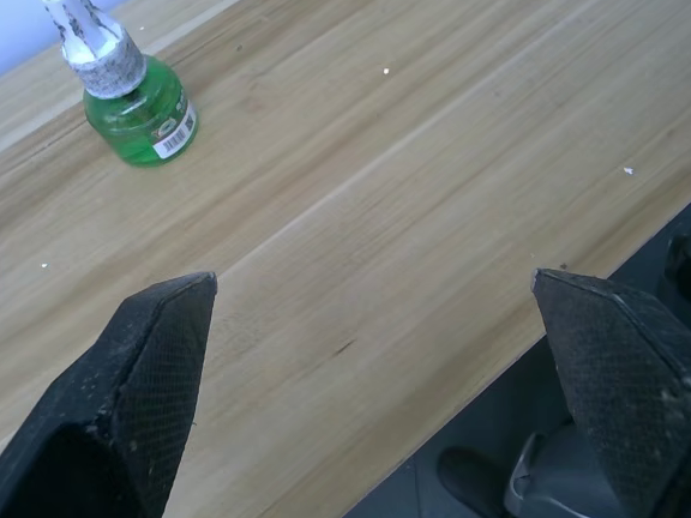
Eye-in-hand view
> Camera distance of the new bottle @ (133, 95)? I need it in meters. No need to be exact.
0.21
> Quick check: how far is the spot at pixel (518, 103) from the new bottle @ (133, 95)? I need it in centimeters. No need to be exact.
18
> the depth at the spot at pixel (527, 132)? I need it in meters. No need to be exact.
0.21
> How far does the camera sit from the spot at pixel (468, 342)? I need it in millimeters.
179
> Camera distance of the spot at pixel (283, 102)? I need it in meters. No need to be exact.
0.24
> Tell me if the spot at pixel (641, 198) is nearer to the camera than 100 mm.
No.
